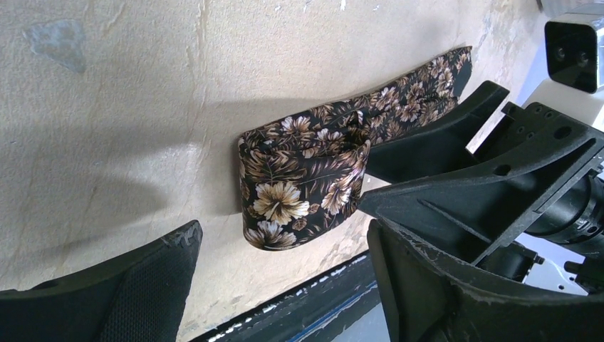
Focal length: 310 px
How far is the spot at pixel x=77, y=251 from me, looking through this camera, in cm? Approximately 13.4 cm
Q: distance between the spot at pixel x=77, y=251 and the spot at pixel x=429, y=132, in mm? Approximately 220 mm
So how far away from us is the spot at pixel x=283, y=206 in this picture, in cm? Approximately 15.7 cm
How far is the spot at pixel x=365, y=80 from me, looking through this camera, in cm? Approximately 23.6 cm
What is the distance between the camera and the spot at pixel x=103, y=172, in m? Approximately 0.129 m
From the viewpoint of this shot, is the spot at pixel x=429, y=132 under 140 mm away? No
